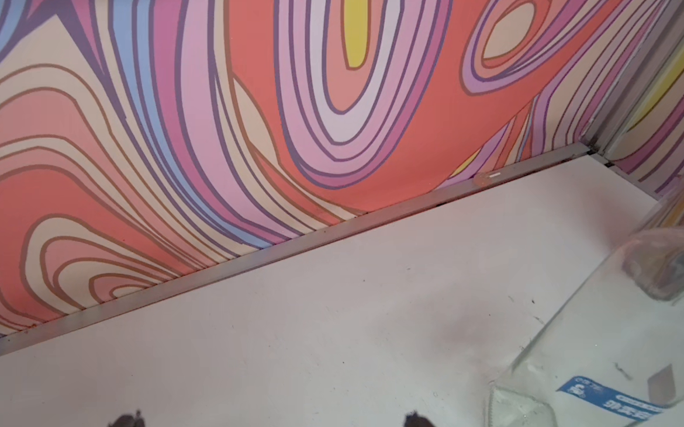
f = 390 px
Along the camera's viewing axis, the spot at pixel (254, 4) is 0.300 meters out.
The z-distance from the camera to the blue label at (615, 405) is 0.260 meters.
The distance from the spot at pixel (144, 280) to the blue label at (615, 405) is 0.394 meters.
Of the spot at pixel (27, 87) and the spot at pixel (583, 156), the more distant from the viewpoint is the spot at pixel (583, 156).
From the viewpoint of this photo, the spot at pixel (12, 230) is 0.287 meters away.
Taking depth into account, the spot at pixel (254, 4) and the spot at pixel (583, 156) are 0.572 meters apart.
